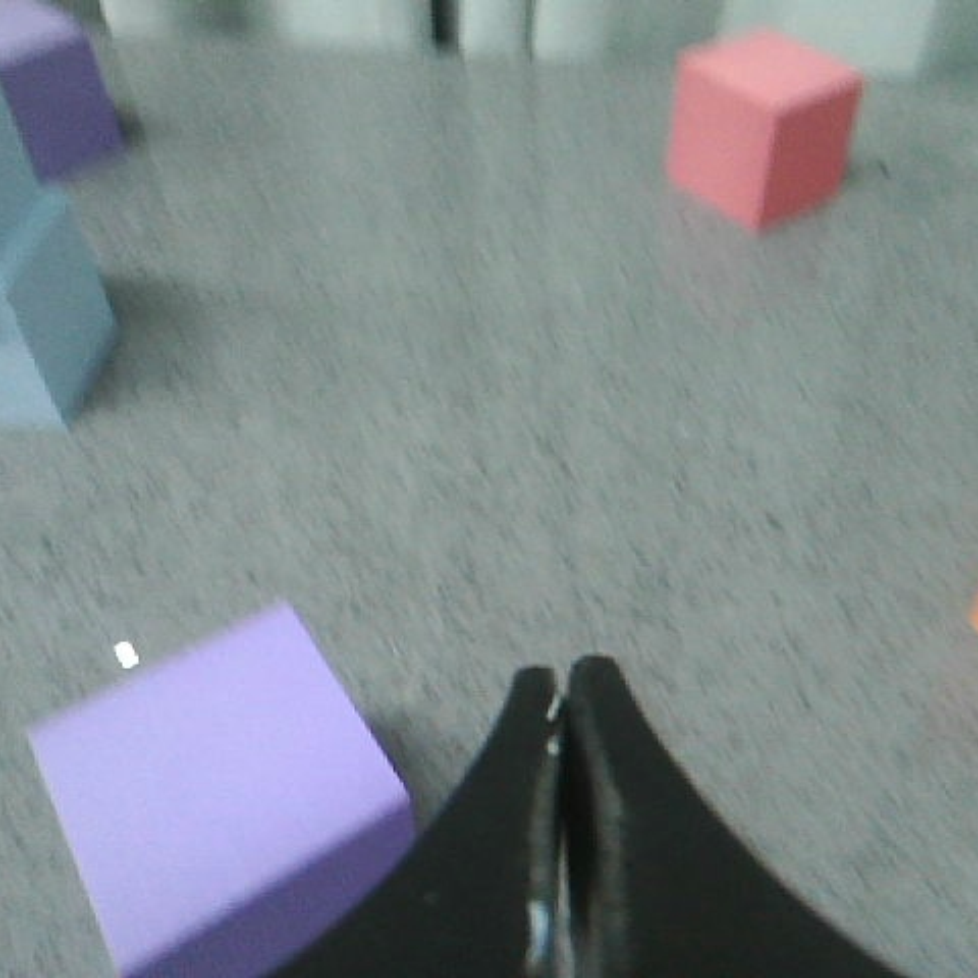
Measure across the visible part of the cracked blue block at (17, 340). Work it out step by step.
Real span ~ 7.1 cm
Edge pixels: (17, 229), (17, 424)
Span in the image = 424 - 229 = 195 px
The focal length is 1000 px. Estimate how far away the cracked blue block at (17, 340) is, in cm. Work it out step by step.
Depth = focal length * real span / span in the image = 1000 * 7.1 / 195 = 36.4 cm
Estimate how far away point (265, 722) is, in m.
0.22
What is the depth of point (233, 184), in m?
0.50
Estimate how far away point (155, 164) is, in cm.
50.8
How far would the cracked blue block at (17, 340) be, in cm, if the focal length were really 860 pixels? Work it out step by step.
Depth = focal length * real span / span in the image = 860 * 7.1 / 195 = 31.3 cm
